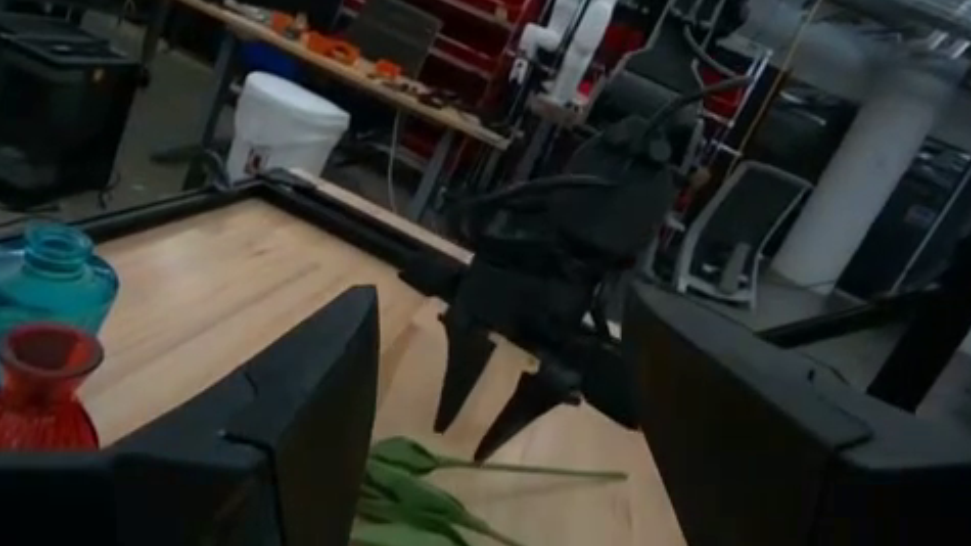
Operator: If someone at the camera is told to take the leftmost of the two, which do they pick, the red vase at (29, 416) or the green stem at (448, 463)?
Robot: The red vase.
Operator: If you set aside whichever of the green stem at (448, 463) and the red vase at (29, 416) is farther from the camera, is the red vase at (29, 416) what remains?
Robot: Yes.
Operator: Interpolating halfway from the red vase at (29, 416) toward the green stem at (448, 463), is the new point to the left or right of where you started?
Robot: Right.
